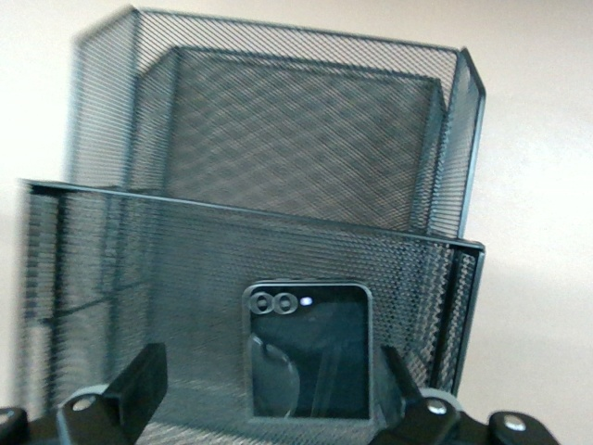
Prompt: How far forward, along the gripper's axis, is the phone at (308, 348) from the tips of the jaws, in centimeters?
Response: 3.8 centimeters

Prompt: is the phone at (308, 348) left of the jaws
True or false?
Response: False

